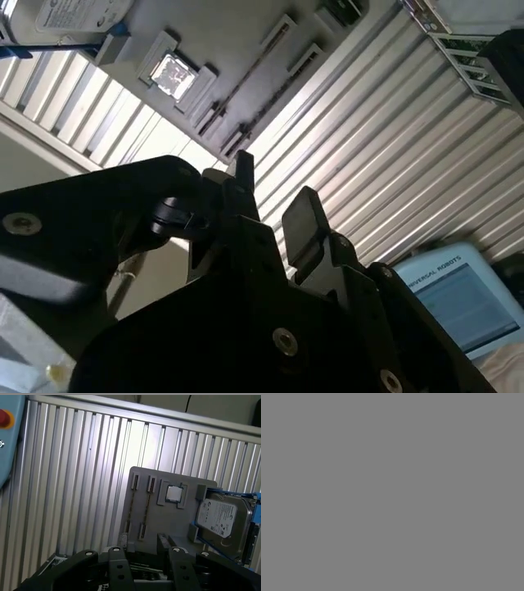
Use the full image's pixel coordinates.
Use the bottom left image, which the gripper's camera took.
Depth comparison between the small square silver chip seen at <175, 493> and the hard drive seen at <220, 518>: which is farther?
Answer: The small square silver chip
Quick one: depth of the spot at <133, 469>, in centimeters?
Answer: 36.1 centimeters
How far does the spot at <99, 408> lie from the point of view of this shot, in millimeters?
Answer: 351 millimeters
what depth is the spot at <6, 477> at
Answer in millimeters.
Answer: 337 millimeters
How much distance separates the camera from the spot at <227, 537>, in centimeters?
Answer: 26.5 centimeters
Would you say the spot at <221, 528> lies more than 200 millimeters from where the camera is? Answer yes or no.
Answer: Yes
